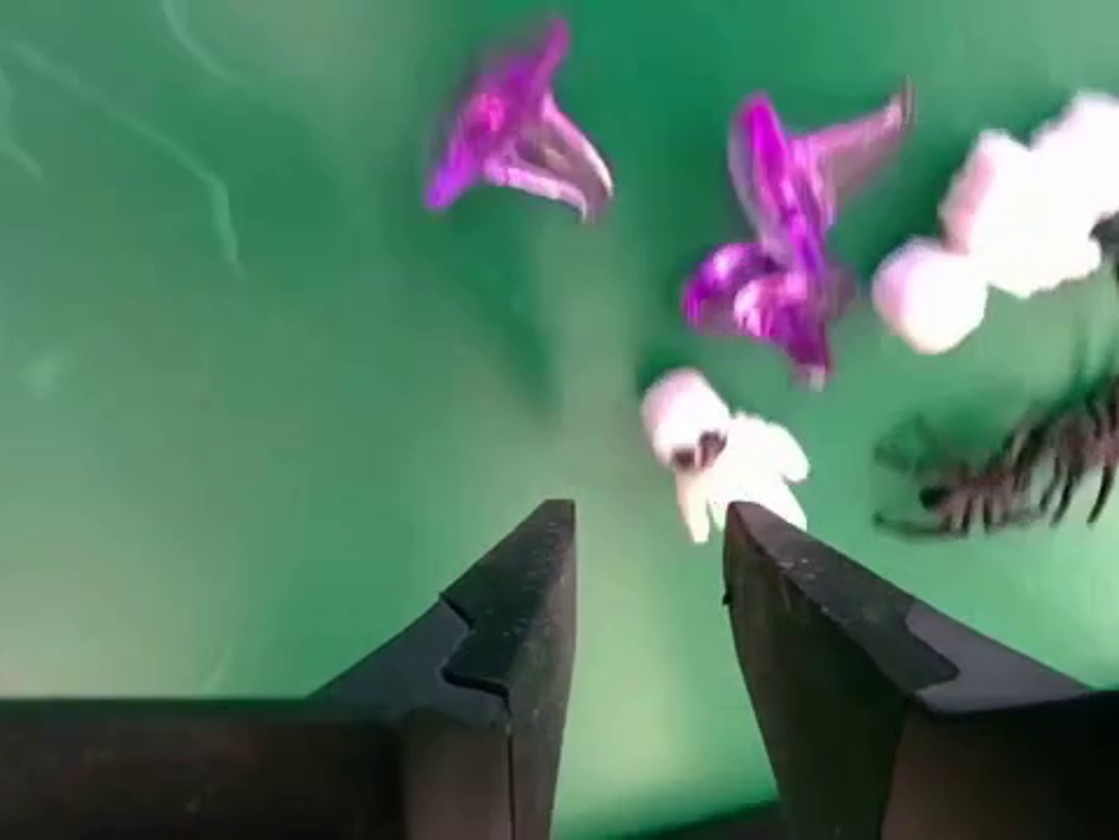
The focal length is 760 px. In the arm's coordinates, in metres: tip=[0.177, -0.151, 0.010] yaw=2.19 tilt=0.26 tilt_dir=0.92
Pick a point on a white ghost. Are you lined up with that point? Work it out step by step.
White ghost: at (723, 458)
Where the gripper would land: (652, 467)
Gap right in the picture: about 0.009 m
Gap up in the picture: about 0.006 m
Picture right, in the arm's axes = (cos(yaw), sin(yaw)) = (cos(2.19), sin(2.19)) = (-0.580, 0.814)
Picture up, in the arm's axes = (-sin(yaw), cos(yaw)) = (-0.814, -0.580)
Move = gap right * picture right + gap up * picture up = 0.009 * (-0.580, 0.814) + 0.006 * (-0.814, -0.580) = (-0.010, 0.004) m
New position = tip + move = (0.177, -0.151) + (-0.010, 0.004) = (0.167, -0.147) m
Length of the move = sqrt((-0.010)^2 + 0.004^2) = 0.011 m
Lined up (within 0.02 m)? 0.011 < 0.02, so yes
